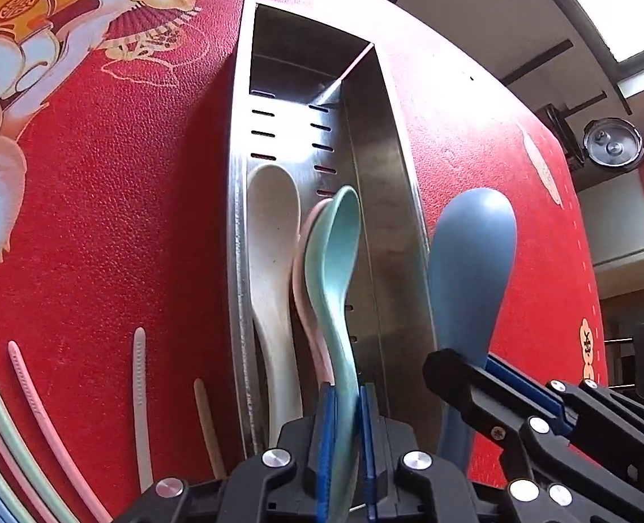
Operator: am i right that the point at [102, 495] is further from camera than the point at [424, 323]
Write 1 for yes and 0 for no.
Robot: 0
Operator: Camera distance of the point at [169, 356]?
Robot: 12.8 centimeters
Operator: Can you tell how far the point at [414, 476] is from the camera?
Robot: 6.7 centimeters
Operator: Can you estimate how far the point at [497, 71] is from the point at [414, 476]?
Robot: 145.0 centimeters
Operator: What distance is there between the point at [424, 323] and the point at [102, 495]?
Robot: 15.9 centimeters
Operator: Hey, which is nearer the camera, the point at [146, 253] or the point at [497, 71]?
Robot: the point at [146, 253]
